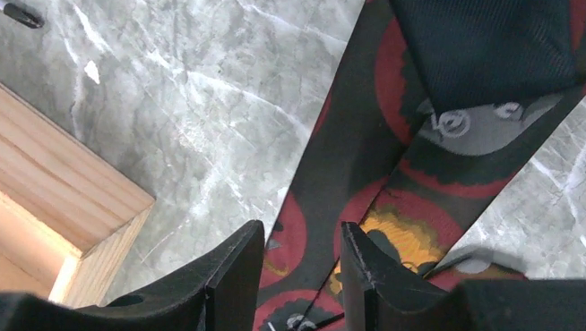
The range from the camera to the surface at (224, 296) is 3 inches.
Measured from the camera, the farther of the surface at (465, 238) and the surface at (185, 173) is the surface at (185, 173).
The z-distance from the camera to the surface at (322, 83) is 6 inches.
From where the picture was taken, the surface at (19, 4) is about 7 inches away.
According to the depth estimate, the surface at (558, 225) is 6 inches from the camera.
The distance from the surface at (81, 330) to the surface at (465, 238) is 6 inches.
